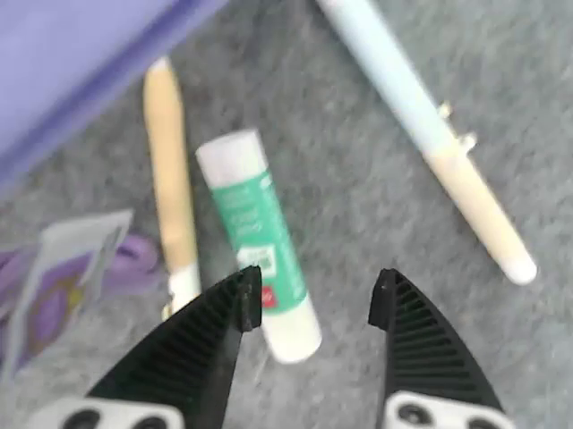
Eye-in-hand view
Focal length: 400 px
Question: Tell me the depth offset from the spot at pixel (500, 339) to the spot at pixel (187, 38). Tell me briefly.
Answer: That's about -5.3 cm.

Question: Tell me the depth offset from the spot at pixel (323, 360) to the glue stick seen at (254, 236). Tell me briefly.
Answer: That's about -3.0 cm.

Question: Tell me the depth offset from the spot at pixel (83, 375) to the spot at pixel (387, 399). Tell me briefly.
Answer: That's about -7.8 cm.

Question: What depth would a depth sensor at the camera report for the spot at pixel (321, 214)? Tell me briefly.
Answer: The spot at pixel (321, 214) sits about 15.2 cm away.

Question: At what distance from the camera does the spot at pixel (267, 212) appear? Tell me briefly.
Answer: It's about 13.9 cm away.

